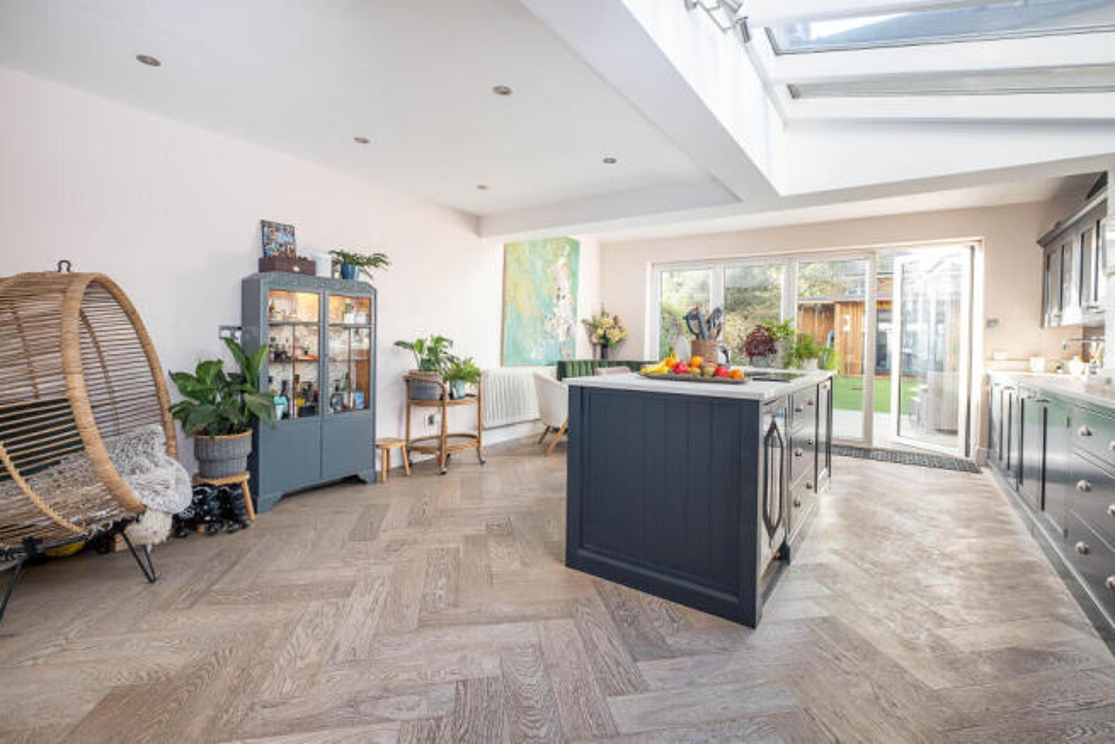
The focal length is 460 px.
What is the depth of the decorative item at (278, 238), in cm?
321.2
